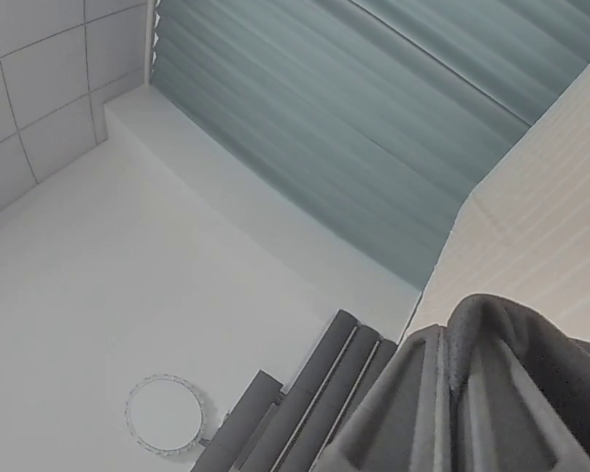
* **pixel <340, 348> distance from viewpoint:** 2.6 m
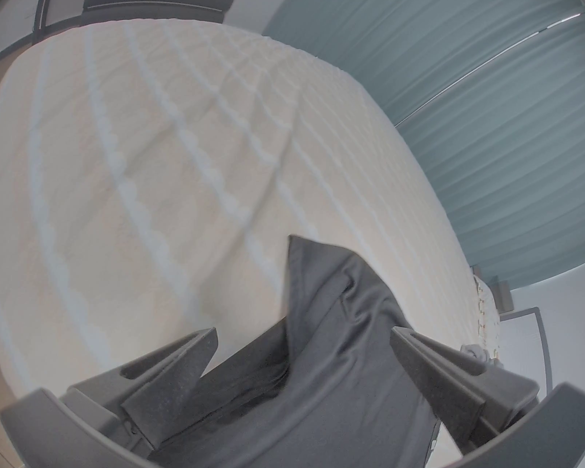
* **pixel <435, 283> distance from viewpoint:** 0.4 m
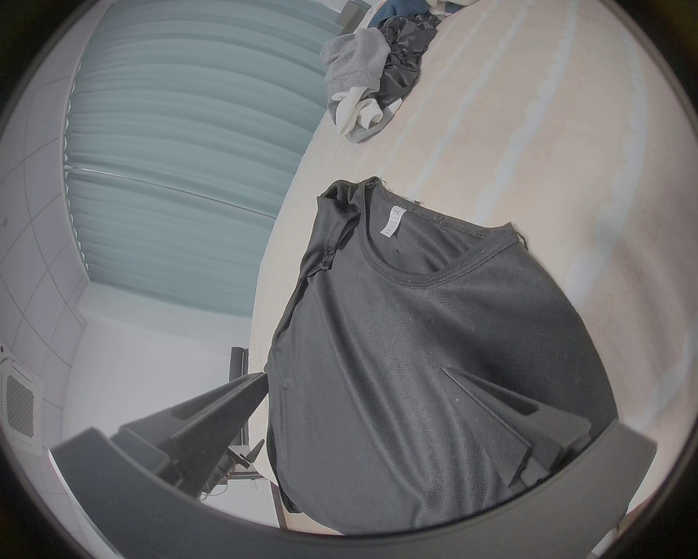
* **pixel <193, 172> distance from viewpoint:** 1.1 m
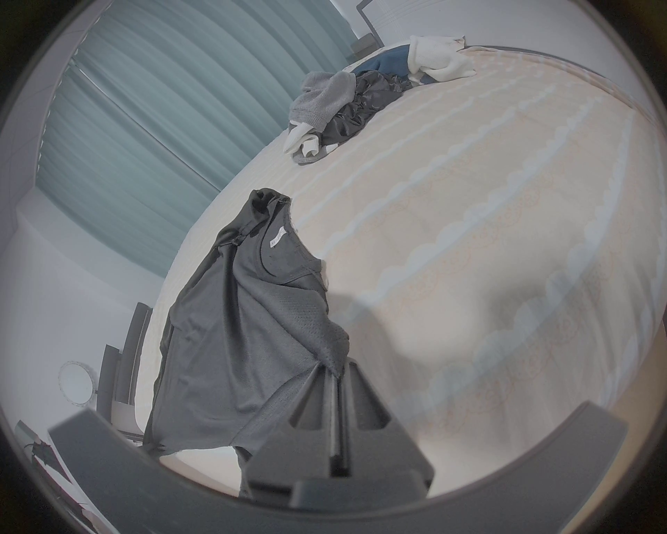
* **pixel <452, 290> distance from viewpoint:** 0.1 m
